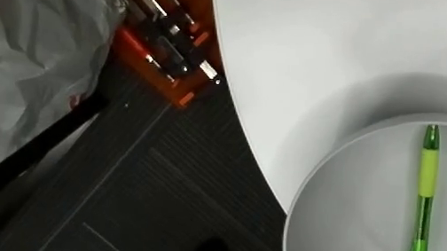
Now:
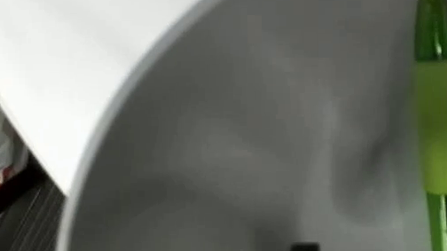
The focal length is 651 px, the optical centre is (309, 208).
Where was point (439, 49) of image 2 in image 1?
[428, 140]
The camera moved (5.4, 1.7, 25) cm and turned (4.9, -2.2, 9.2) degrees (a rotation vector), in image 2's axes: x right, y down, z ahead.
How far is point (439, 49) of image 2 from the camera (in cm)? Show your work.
In image 1: (428, 140)
Lens distortion: small
With the camera's turn undone = (428, 140) rotated by (-4.9, 2.2, -9.2) degrees = (445, 175)
Shift in y = 175 - 49 = 126 px
Pixels from centre = 175 - 208 = -33 px
Depth = (focal length * move down - pixels from centre * move ahead) / shift = (651 * 1.7 - (-33) * 25) / 126 = (1106.7 - (-825)) / 126 = 1931.7 / 126 = 15.3 cm
